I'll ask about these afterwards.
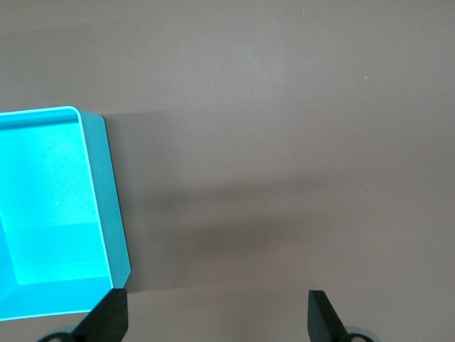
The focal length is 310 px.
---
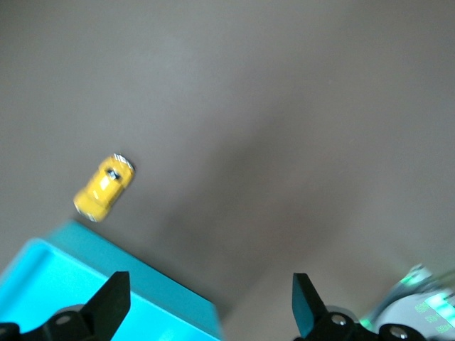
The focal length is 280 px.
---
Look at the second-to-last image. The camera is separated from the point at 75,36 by 46 cm.
